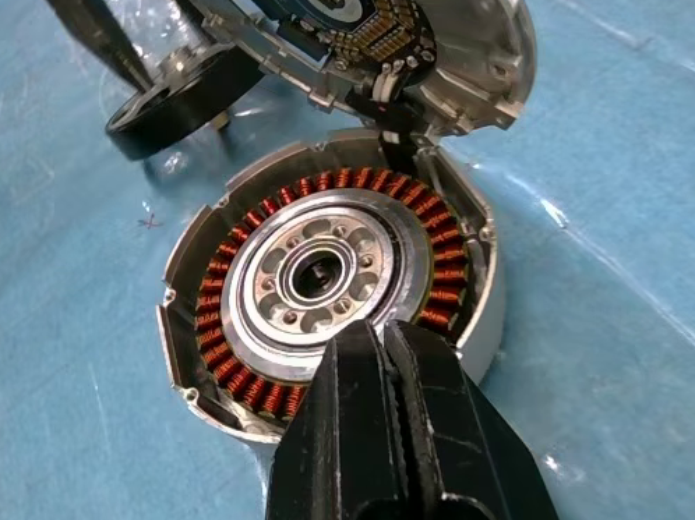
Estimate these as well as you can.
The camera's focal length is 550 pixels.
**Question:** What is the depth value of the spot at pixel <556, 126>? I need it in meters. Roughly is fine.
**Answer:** about 0.18 m

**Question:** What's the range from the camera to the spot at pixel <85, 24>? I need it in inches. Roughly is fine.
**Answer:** about 8 in

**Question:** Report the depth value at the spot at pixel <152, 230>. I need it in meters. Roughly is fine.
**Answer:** about 0.22 m

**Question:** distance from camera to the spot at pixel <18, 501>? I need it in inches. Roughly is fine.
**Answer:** about 7 in

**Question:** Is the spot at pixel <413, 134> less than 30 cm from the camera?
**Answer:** yes

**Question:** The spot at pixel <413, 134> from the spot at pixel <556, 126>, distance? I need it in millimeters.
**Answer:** about 63 mm

